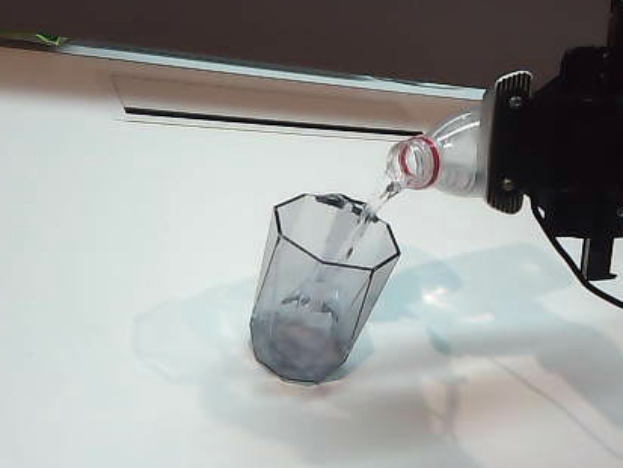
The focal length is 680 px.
<question>What depth would a depth sensor at the camera report for the spot at pixel column 41, row 172?
(1) 13 inches (2) 23 inches (3) 41 inches</question>
<answer>2</answer>
<question>Compared with the spot at pixel column 376, row 420, is the spot at pixel column 207, row 120 closer to the camera?
(1) Yes (2) No</question>
<answer>2</answer>
<question>Depth reading at the spot at pixel column 174, row 20?
(1) 32 inches (2) 149 inches (3) 69 inches</question>
<answer>1</answer>
<question>How much distance lies between the spot at pixel column 107, row 347 and the spot at pixel column 207, row 120, point to point?
(1) 9 inches (2) 15 inches (3) 6 inches (4) 23 inches</question>
<answer>2</answer>
